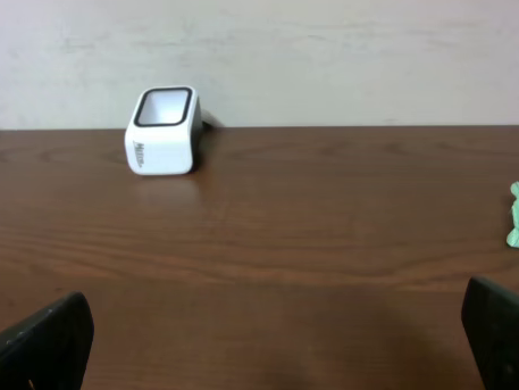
What's the distance between the gripper's fingertips and the small white box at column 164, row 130, in centimetres?
~40.4 centimetres
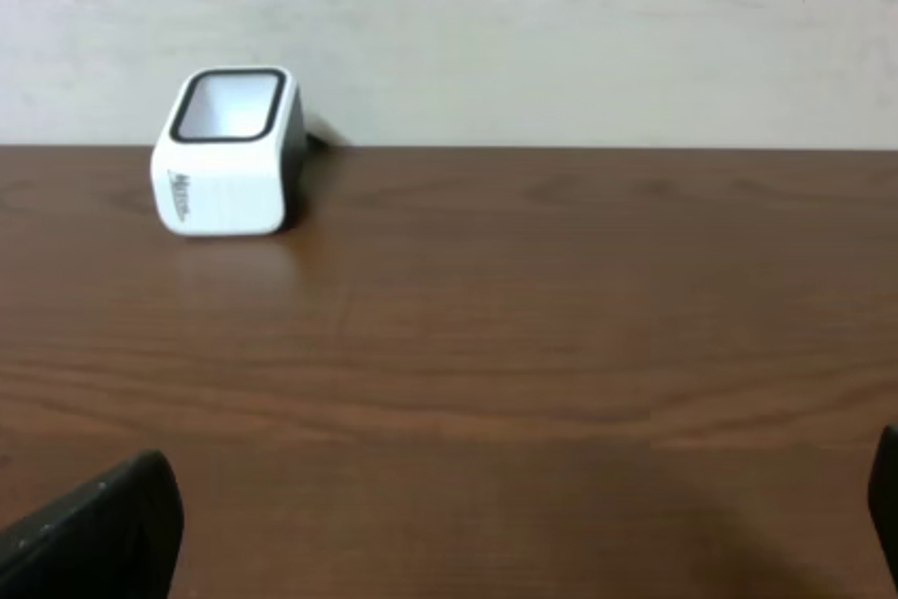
What's the distance between the gripper's fingertips and the small white box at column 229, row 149, in centimetres?
~41.9 centimetres
